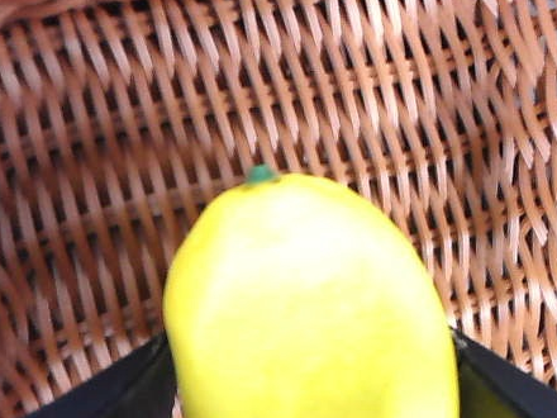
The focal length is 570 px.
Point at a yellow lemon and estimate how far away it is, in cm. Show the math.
Position in the image: (312, 366)
Opposite edges: (172, 349), (453, 349)
Size in pixels = 453 - 172 = 281 px
Real size ≈ 5.3 cm
Depth = focal length · real size / size in pixels = 570 · 5.3 / 281 = 10.8 cm
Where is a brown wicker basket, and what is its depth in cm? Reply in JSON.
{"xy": [463, 115], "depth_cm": 15.7}
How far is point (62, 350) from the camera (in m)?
0.14
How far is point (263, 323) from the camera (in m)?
0.10
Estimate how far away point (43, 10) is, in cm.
13.4
